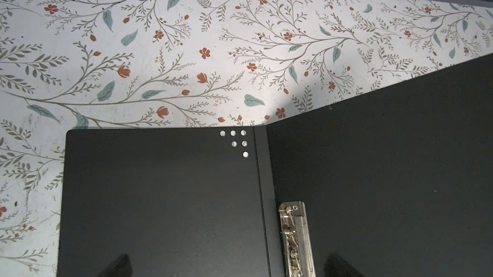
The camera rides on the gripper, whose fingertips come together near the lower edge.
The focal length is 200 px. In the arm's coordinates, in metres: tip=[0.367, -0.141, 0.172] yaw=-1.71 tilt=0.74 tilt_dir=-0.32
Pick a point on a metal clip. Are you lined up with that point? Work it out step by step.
Metal clip: at (297, 250)
Going straight down, the gripper lands at: (204, 231)
Offset right in the picture ≈ 0.112 m
Offset up in the picture ≈ -0.021 m
Picture right, in the arm's axes = (cos(yaw), sin(yaw)) = (cos(-1.71), sin(-1.71)) = (-0.139, -0.990)
Picture up, in the arm's axes = (-sin(yaw), cos(yaw)) = (0.990, -0.139)
Move = offset right × picture right + offset up × picture up = 0.112 × (-0.139, -0.990) + (-0.021) × (0.990, -0.139) = (-0.036, -0.108) m
Target = tip + move = (0.367, -0.141) + (-0.036, -0.108) = (0.331, -0.249) m
Distance to move = √((-0.036)² + (-0.108)²) = 0.114 m
Lined up (within 0.02 m)? 0.114 ≥ 0.02, so no
